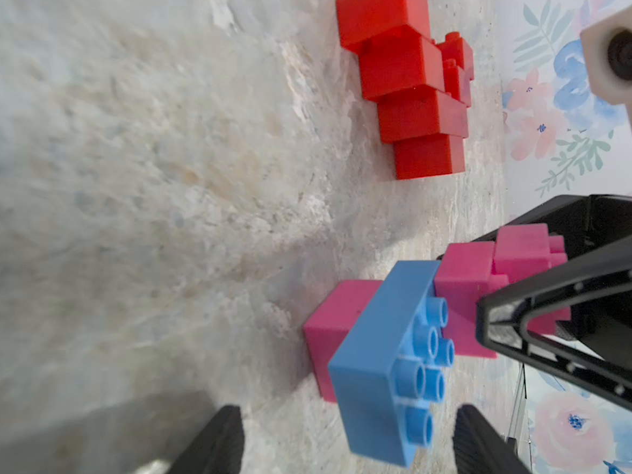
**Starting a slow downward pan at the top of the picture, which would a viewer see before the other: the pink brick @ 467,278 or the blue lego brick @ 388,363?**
The pink brick

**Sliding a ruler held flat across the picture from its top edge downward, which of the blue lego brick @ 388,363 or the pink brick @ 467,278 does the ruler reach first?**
The pink brick

